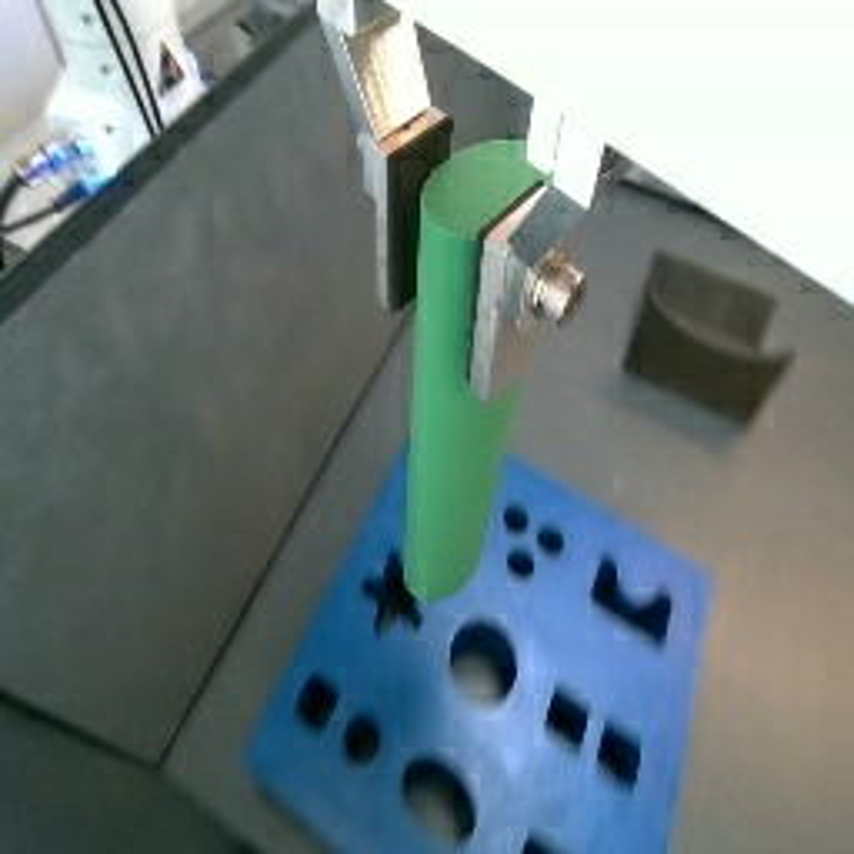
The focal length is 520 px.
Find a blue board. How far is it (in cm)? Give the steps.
Location: (635, 718)
Edge pixels: (304, 635), (692, 700)
Apparent size = √((692 - 304)² + (700 - 635)²) = 393 px
Physical size ≈ 24.5 cm
Depth = focal length × physical size / apparent size = 520 × 24.5 / 393 = 32.4 cm
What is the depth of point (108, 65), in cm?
50.3
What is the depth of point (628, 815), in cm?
29.2
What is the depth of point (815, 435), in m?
0.473
